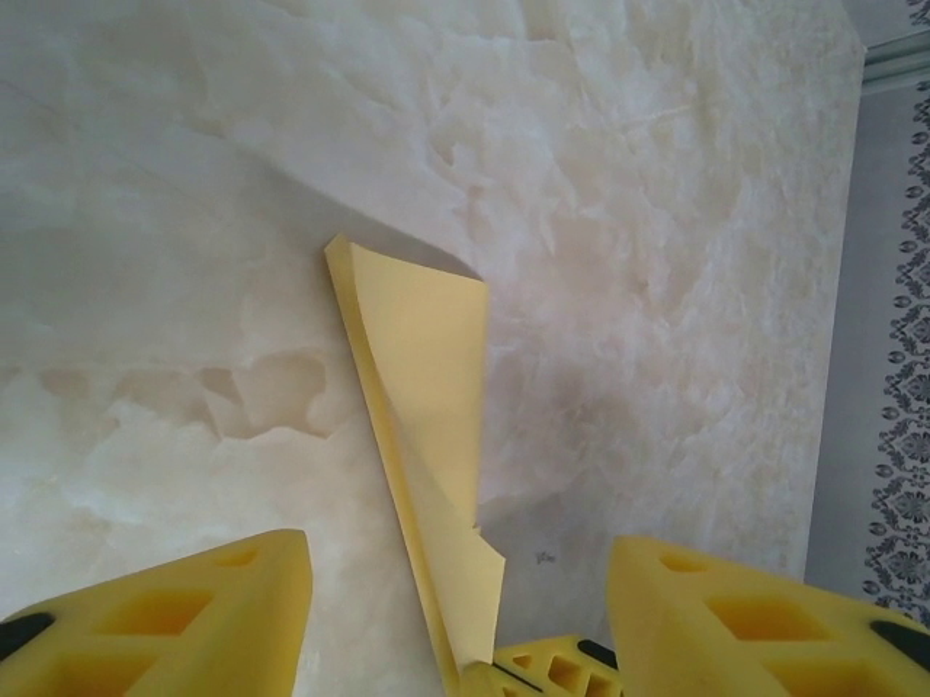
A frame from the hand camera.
tool tip to the paper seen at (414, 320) along axis: 115mm.
